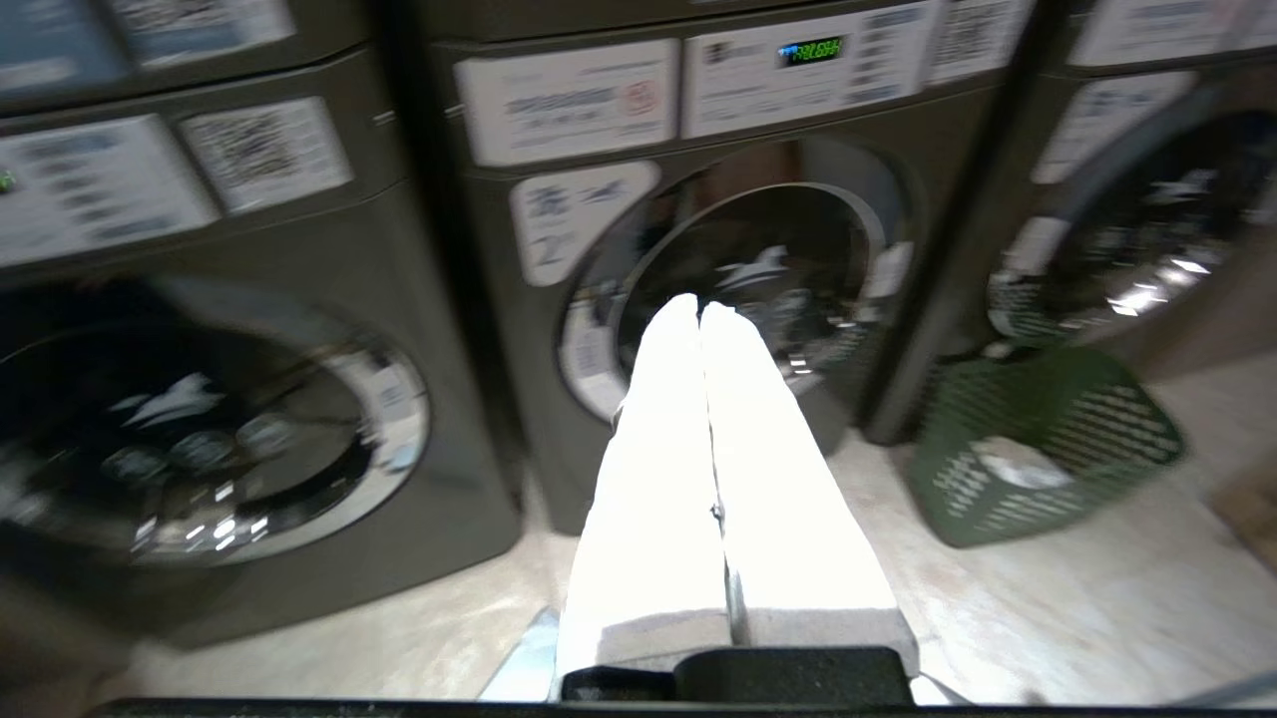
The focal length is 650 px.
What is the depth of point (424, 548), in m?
1.154
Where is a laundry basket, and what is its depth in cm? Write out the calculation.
Location: (1062, 400)
Endpoints: (1025, 360), (1058, 527)
Size in the image = √((1058 − 1025)² + (527 − 360)²) = 170 px
Physical size ≈ 33.5 cm
Depth = focal length × physical size / size in the image = 650 × 33.5 / 170 = 128.1 cm
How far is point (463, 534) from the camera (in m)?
1.175
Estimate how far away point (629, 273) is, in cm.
80.4
